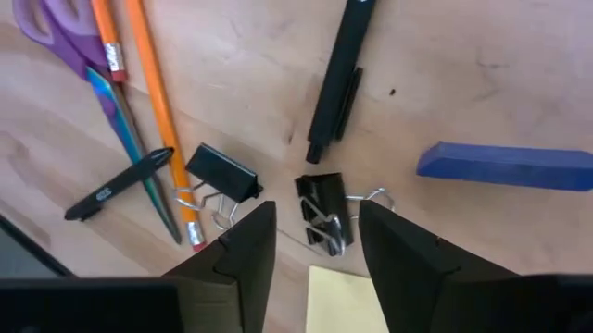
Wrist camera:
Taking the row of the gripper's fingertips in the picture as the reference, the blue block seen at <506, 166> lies above it.
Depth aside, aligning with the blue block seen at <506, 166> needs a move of 52 millimetres to the right and 24 millimetres up.
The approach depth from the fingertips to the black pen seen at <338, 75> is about 21 millimetres.
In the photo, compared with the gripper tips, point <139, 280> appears lower.
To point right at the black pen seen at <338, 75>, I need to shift 5 millimetres to the right and 48 millimetres up.
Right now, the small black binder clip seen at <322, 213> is 16 millimetres from the gripper tips.
